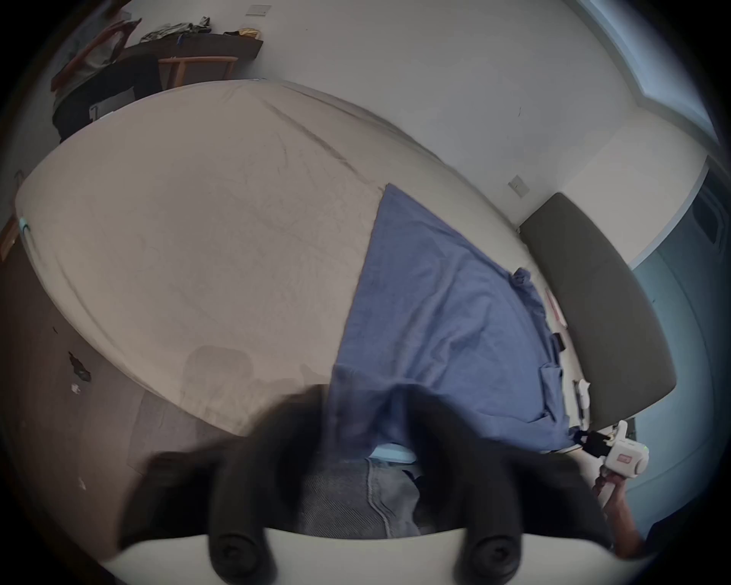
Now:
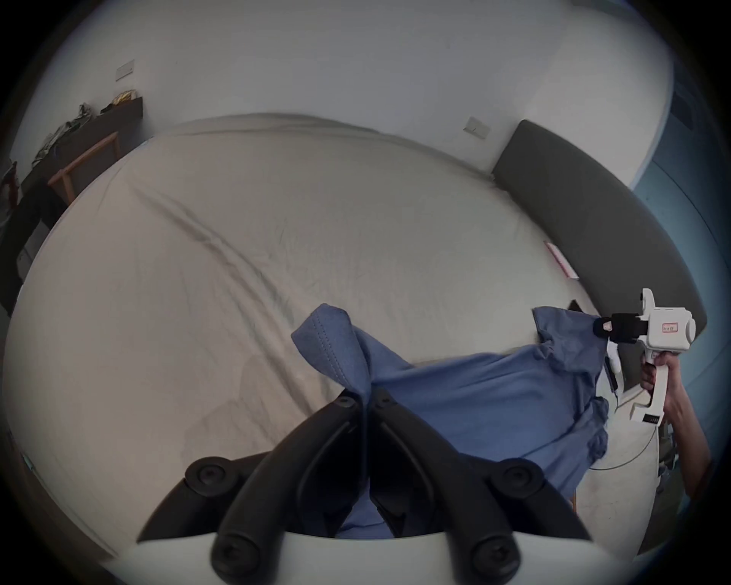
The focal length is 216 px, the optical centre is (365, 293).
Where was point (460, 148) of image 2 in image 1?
[499, 197]
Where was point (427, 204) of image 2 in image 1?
[468, 216]
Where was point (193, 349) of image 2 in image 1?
[335, 196]
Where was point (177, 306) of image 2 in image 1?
[323, 175]
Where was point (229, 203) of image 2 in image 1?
[351, 149]
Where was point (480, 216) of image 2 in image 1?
[501, 243]
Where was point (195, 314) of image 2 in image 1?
[337, 184]
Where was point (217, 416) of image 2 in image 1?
[346, 229]
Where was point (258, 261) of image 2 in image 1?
[375, 184]
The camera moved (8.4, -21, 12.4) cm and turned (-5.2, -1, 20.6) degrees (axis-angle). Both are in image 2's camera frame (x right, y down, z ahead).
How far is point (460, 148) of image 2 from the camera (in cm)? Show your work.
In image 1: (499, 197)
Lens distortion: too large to triangulate
Depth by eye ~ 105.8 cm
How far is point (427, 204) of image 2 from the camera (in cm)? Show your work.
In image 1: (468, 216)
Lens distortion: too large to triangulate
Depth by eye ~ 51.1 cm
